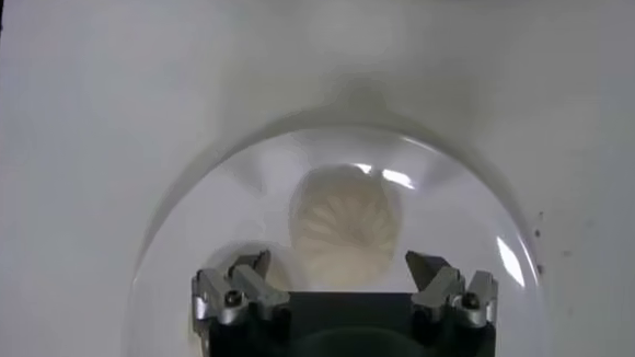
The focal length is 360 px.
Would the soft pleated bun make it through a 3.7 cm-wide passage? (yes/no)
No.
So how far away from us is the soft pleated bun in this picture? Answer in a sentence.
Looking through the camera, the soft pleated bun is about 28.5 cm away.
